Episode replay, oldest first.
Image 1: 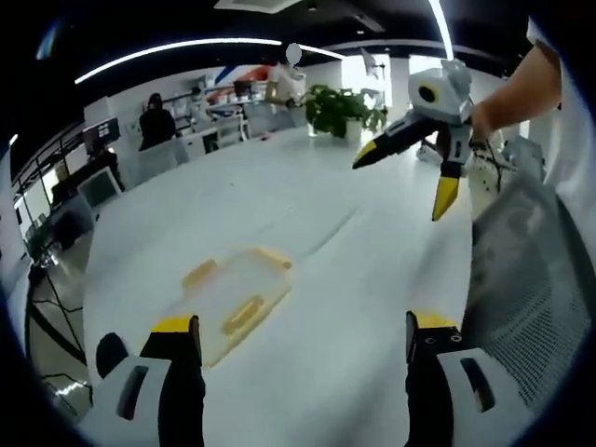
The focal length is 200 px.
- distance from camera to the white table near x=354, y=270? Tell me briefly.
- 0.257m, roughly.
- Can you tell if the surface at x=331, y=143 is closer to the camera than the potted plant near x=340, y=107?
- No
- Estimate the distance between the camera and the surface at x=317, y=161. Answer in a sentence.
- The camera is 0.637m from the surface at x=317, y=161.
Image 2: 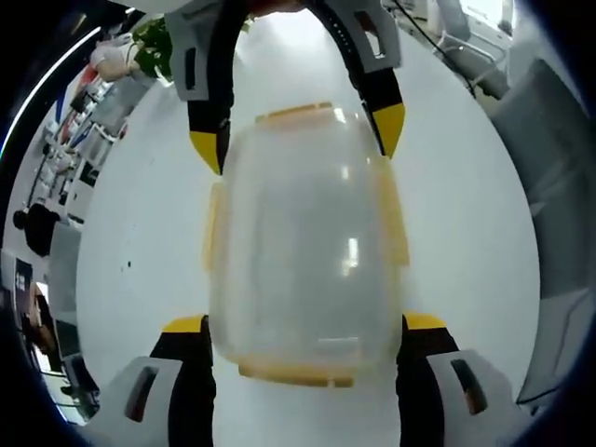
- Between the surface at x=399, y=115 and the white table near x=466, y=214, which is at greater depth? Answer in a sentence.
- The white table near x=466, y=214 is the farther one.
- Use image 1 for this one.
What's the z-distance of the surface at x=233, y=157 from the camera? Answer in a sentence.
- It's roughly 0.802m from the lens.
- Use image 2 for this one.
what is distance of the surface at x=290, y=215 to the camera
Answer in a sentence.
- I'd say 0.197m.
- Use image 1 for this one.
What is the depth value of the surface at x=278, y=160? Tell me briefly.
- 0.683m, roughly.
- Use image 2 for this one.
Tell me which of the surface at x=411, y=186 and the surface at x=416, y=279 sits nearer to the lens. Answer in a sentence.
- It's the surface at x=416, y=279.
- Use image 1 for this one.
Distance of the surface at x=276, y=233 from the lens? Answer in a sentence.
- The depth is 0.336m.
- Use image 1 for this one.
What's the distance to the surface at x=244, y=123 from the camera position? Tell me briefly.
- 2.744m from the camera.
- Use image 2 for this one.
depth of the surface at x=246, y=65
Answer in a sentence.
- The camera is 0.332m from the surface at x=246, y=65.
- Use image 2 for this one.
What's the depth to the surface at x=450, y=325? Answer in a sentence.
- It's roughly 0.120m from the lens.
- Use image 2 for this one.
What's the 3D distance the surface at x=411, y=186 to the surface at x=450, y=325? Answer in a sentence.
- I get 0.136m.
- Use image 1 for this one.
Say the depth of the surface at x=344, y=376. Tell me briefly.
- Looks like 0.145m.
